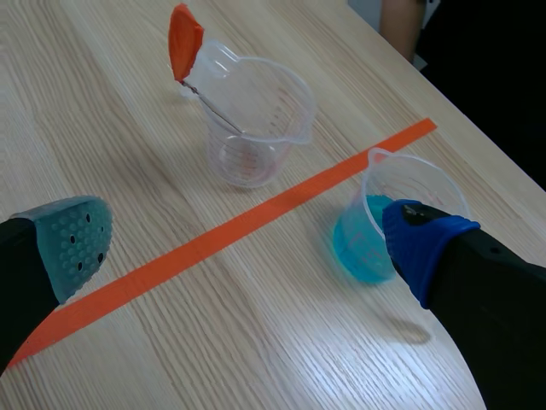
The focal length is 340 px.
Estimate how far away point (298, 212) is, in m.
0.323
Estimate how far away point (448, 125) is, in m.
0.446
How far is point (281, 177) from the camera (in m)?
0.338
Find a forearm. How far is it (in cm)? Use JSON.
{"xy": [401, 23], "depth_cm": 63.3}
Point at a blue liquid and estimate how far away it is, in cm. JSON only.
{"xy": [359, 247], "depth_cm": 26.3}
